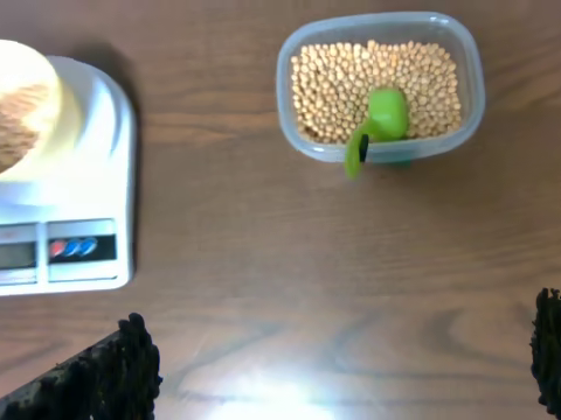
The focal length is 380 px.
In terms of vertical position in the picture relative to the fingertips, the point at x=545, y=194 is further up.
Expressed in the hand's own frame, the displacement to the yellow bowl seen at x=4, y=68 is 282 mm left, 47 mm up and 268 mm forward.
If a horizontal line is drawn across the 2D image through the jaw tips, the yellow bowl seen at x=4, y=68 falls above it.
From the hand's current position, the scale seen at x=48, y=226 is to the left.
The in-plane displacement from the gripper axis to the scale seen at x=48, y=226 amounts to 258 mm left and 86 mm down.
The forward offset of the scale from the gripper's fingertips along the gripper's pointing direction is 228 mm.
